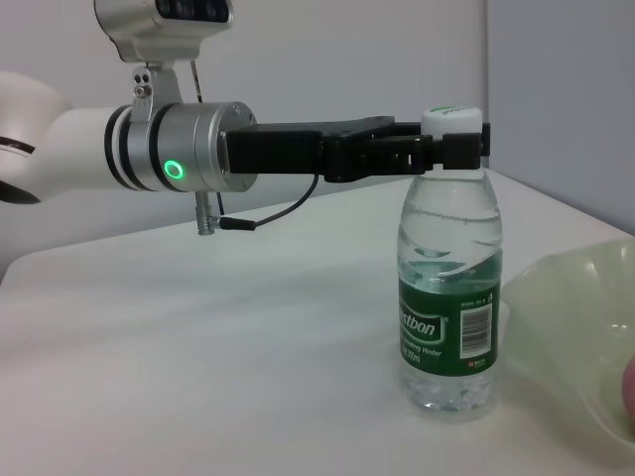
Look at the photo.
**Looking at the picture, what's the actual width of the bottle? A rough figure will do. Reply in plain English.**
Around 55 mm, I'd say.

